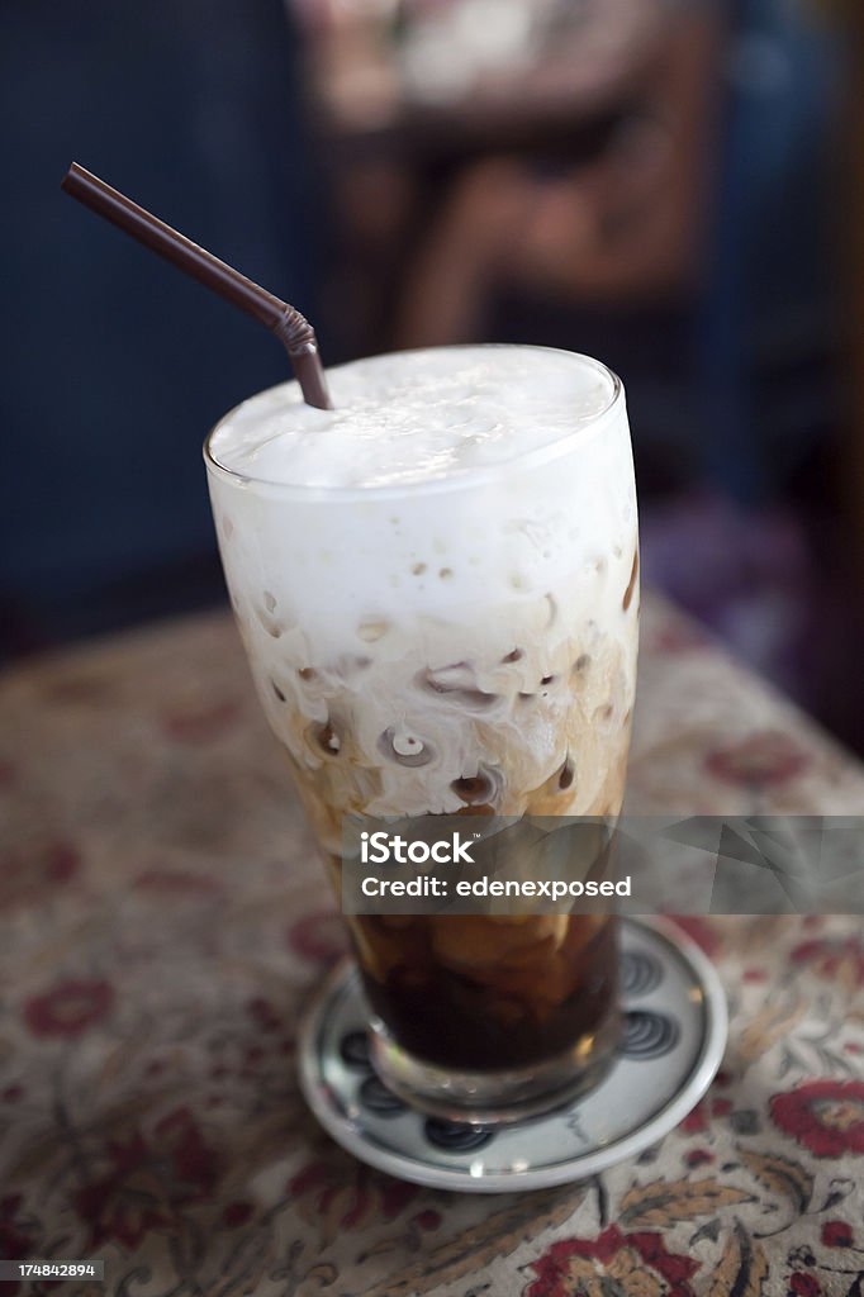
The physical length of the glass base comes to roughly 2.0 in.
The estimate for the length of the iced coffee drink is 6.3 in.
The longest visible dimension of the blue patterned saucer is 3.7 in.
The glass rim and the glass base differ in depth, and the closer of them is the glass rim.
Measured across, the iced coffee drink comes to 3.1 in.
